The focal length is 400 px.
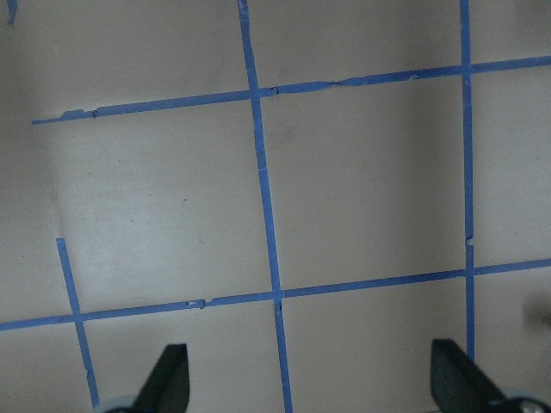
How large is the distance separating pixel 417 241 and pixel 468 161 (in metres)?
0.111

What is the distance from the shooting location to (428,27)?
437 millimetres

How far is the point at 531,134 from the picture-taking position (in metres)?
0.462

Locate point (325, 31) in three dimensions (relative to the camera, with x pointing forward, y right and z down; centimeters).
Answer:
(43.5, 5.3, -19.1)

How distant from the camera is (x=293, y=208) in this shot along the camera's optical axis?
473 mm

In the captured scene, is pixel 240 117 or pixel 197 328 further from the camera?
pixel 197 328

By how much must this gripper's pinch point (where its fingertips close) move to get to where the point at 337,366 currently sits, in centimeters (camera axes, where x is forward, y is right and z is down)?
(35.3, 6.6, 14.8)

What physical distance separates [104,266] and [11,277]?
11.4 cm

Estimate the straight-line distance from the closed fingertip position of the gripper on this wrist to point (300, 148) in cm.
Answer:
32.4

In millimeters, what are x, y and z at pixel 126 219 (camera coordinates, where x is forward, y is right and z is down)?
(470, -177, 16)

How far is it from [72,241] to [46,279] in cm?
6.0

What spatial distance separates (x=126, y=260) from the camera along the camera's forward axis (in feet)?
1.573

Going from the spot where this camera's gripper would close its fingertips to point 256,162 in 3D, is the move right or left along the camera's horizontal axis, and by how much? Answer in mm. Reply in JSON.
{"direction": "left", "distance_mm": 36}

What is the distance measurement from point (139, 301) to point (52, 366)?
14.4cm

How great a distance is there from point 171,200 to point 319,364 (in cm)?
27.8

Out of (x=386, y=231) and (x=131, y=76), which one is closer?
(x=131, y=76)

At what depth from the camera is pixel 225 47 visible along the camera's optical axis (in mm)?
436

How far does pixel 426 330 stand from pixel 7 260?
52.1cm

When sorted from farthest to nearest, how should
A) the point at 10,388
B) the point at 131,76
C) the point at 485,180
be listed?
the point at 10,388 > the point at 485,180 > the point at 131,76

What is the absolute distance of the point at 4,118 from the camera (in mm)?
445

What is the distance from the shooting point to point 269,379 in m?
0.515

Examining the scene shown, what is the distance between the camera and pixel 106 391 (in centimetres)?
51.2

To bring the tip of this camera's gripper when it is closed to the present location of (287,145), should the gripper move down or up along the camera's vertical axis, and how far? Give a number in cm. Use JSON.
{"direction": "up", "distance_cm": 12.7}

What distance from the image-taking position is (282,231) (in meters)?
0.477

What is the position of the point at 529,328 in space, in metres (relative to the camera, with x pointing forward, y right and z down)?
(0.510, 0.323, 0.156)

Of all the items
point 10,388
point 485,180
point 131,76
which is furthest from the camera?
point 10,388
